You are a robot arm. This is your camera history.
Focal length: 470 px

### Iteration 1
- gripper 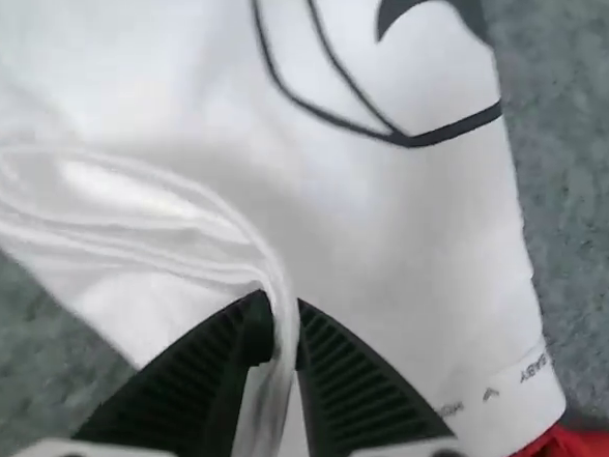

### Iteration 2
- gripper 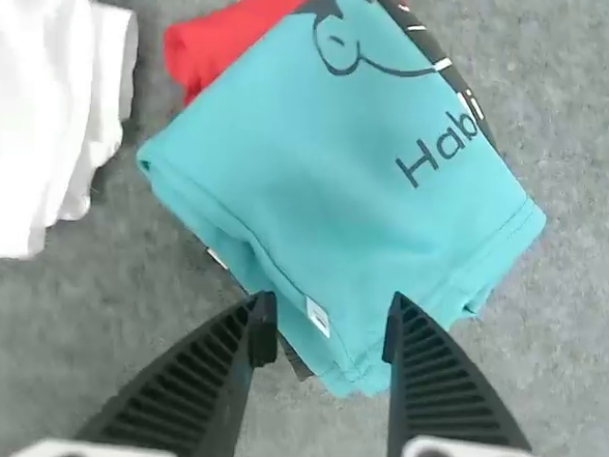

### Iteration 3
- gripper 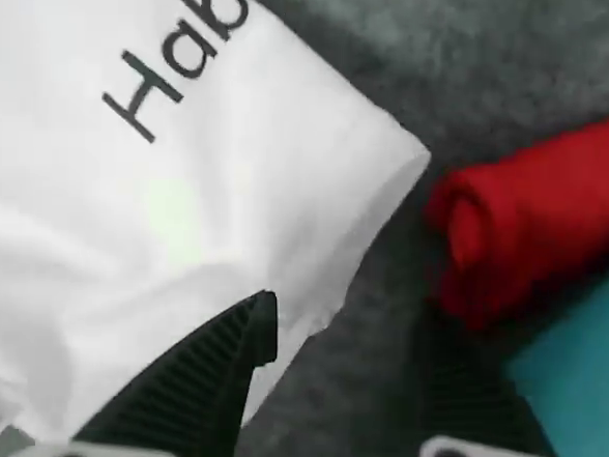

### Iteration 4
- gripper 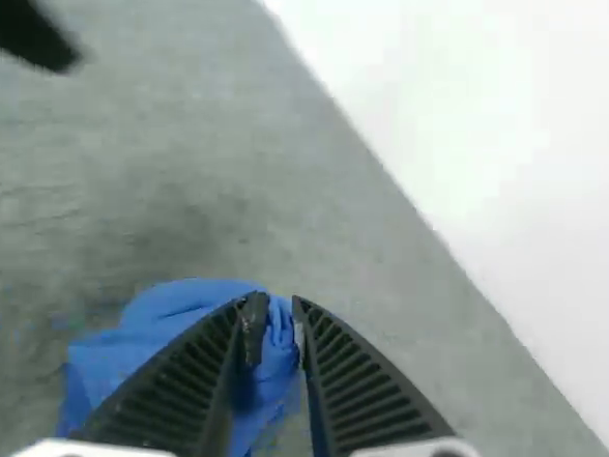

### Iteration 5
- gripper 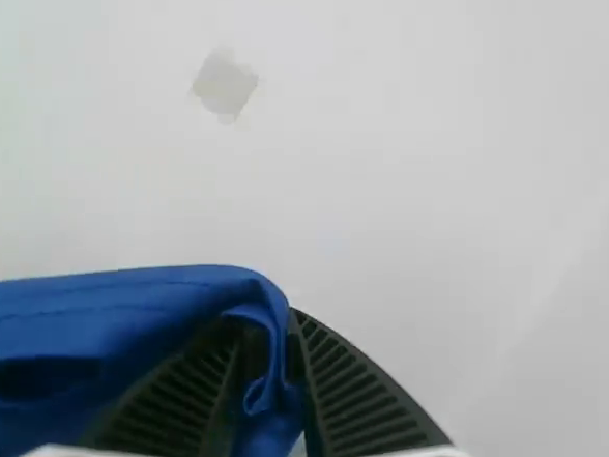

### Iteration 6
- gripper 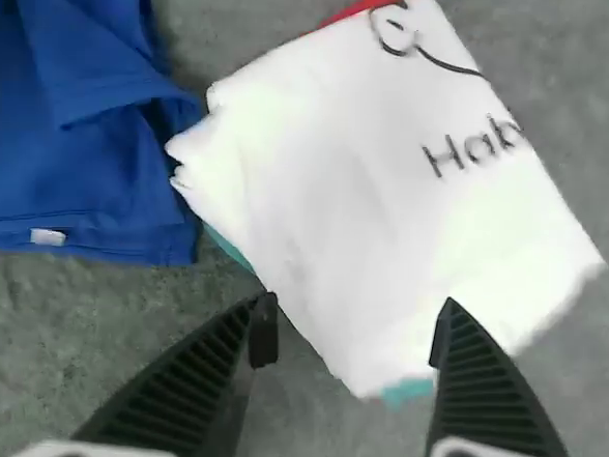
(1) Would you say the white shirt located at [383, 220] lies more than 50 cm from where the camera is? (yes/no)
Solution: no
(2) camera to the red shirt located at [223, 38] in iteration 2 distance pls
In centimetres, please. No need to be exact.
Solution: 22 cm
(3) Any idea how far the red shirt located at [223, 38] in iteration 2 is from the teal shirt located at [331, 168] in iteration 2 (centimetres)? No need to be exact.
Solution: 9 cm
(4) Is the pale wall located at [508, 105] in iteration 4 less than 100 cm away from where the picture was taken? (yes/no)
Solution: yes
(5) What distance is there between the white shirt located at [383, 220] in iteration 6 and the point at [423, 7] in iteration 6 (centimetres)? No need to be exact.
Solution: 11 cm
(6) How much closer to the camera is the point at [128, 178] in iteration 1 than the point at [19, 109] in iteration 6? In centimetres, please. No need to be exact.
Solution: 12 cm
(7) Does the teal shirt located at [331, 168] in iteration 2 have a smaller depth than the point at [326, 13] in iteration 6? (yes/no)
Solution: yes
